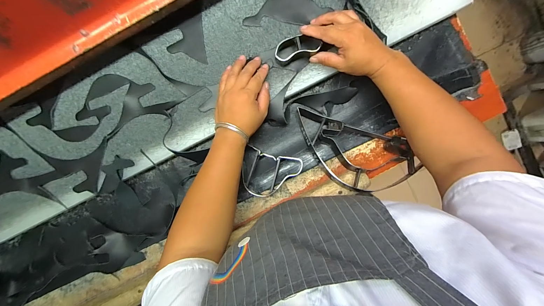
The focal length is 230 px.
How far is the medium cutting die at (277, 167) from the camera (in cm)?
45.2
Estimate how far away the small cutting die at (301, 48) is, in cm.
40.6
